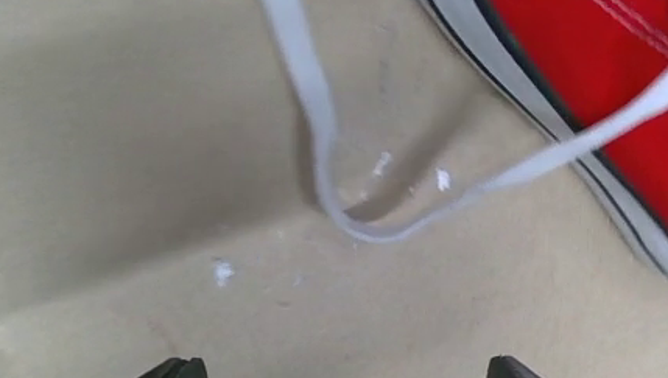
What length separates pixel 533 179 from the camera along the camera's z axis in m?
0.215

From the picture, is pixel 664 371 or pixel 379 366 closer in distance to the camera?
pixel 379 366

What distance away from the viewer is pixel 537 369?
0.242 meters

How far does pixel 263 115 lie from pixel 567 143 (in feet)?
0.267

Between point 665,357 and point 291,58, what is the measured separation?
205mm

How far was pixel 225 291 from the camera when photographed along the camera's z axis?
187mm

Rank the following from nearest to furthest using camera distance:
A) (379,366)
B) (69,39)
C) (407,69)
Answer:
(69,39)
(407,69)
(379,366)

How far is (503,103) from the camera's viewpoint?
203 millimetres

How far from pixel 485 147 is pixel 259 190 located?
7.1 cm

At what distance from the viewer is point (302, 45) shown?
0.176 m

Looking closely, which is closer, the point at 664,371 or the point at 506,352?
the point at 506,352

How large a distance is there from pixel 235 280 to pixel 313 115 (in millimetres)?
50

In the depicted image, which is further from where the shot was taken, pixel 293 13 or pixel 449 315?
pixel 449 315

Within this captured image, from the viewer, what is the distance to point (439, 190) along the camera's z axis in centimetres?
20.3

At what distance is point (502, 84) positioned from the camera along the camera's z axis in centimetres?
18.7

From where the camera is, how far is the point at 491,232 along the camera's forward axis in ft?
0.706

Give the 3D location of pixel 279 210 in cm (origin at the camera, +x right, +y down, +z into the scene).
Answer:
(-1.5, 0.6, 18.6)

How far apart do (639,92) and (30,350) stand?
17.1 centimetres

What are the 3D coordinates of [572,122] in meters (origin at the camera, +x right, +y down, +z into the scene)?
(0.064, -0.018, 0.177)

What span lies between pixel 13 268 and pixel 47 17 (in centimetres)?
5.9

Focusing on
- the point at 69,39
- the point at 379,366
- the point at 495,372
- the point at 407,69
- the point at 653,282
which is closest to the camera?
the point at 495,372

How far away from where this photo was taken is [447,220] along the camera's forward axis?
0.681ft

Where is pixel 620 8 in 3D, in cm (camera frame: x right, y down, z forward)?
(7.1, -4.5, 16.6)
